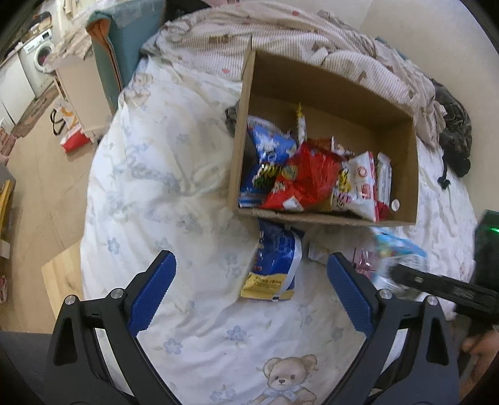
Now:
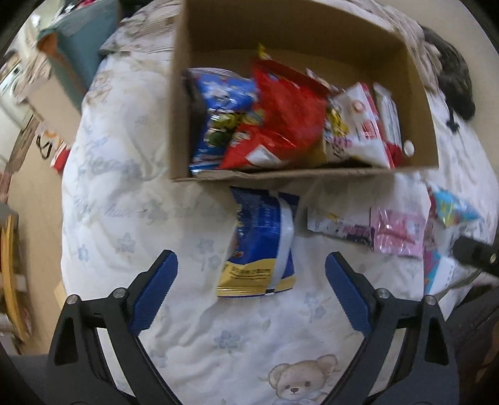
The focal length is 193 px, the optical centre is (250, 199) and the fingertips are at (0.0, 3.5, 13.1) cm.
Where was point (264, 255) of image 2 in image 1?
[279, 271]
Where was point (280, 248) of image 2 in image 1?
[291, 267]
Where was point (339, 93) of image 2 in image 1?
[350, 157]
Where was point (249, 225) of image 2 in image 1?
[270, 248]
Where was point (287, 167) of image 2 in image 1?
[304, 212]
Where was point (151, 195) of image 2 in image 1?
[188, 209]
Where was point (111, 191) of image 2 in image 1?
[152, 198]
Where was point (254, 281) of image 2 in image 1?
[268, 289]
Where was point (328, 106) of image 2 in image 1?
[340, 169]
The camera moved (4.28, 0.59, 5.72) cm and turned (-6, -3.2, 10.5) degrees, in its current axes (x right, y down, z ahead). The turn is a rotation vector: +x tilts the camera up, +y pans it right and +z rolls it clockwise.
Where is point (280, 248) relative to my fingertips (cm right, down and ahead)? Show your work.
In image 1: (291, 267)
Lens distortion: too large to triangulate
Estimated depth ≈ 14.1 cm
Right of the camera ≈ 2.3 cm
Down from the camera ≈ 3.7 cm
From the fingertips = (right, down, depth) − fingertips = (2.3, 3.7, 14.1) − (0.0, 3.5, 13.1) = (2.3, 0.2, 1.0) cm
If I closed now, would that point be between the fingertips? maybe
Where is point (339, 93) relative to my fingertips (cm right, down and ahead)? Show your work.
In image 1: (350, 157)
Lens distortion: too large to triangulate
Estimated depth ≈ 17.5 cm
Right of the camera ≈ 9.9 cm
Down from the camera ≈ -11.9 cm
From the fingertips = (right, down, depth) − fingertips = (9.9, -11.9, 17.5) − (0.0, 3.5, 13.1) = (9.9, -15.4, 4.4) cm
If I closed now, would that point be between the fingertips? no
